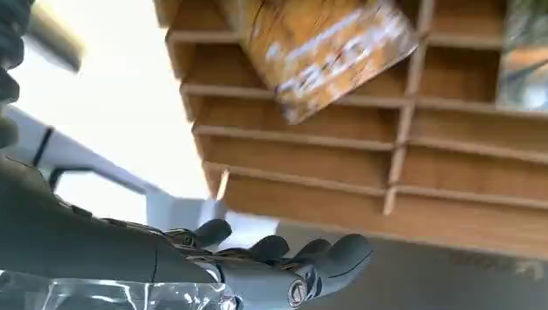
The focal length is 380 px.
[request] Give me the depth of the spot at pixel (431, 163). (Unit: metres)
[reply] The spot at pixel (431, 163) sits about 0.182 metres away.
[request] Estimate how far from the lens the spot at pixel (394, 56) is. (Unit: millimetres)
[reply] The camera is 128 millimetres from the spot at pixel (394, 56).
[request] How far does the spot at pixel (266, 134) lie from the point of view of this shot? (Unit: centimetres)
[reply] I'd estimate 17.9 centimetres.
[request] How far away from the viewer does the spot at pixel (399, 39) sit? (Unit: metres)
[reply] It's 0.128 metres away.
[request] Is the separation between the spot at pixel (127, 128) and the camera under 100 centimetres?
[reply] Yes.
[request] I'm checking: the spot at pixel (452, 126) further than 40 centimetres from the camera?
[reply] No.
